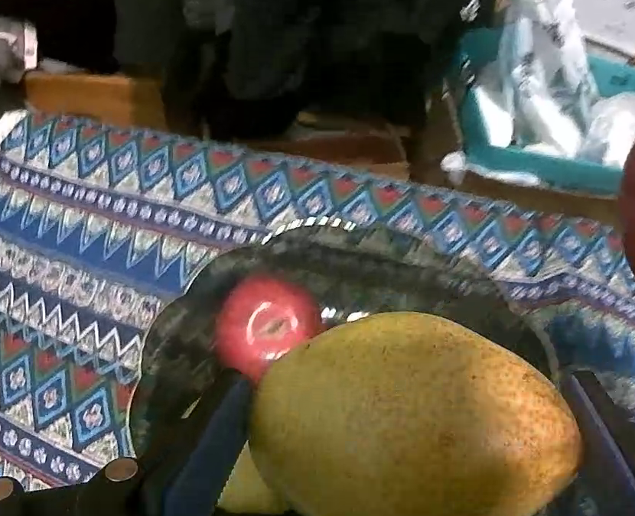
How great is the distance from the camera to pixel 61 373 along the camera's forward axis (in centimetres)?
29.4

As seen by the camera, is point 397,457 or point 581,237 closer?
point 397,457

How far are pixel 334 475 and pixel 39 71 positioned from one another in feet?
3.163

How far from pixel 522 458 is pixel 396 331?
0.130 ft

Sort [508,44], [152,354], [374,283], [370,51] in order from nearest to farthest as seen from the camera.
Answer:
[152,354], [374,283], [508,44], [370,51]

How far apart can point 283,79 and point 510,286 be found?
36.9cm

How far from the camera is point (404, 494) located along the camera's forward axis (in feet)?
0.276

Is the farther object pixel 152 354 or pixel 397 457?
pixel 152 354

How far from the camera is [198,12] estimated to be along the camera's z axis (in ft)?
1.712

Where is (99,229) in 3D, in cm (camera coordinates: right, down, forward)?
(-18.4, -2.2, 36.2)

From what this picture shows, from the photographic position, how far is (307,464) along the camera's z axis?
9.6cm

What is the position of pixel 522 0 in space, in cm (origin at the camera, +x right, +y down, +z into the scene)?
(21.5, -28.7, 42.6)

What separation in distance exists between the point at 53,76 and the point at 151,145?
0.556 meters

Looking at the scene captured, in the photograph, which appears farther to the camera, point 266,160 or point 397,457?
point 266,160

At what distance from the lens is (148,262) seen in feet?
1.150

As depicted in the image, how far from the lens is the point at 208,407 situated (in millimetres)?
102

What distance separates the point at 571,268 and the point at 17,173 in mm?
498

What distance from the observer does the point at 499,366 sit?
0.308 ft

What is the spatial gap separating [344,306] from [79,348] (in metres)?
0.196

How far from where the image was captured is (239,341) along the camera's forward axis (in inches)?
10.16

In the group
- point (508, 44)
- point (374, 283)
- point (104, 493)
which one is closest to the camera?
point (104, 493)

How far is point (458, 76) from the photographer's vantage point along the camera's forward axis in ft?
1.818

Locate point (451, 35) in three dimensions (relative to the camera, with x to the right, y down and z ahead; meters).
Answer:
(0.168, -0.295, 0.552)
